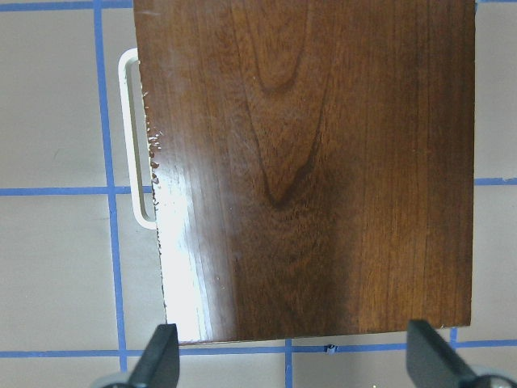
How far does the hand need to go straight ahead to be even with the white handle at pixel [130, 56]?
195 millimeters
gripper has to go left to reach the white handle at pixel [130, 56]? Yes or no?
yes
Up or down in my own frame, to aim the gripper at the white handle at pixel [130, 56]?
up
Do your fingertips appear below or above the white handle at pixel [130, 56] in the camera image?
below
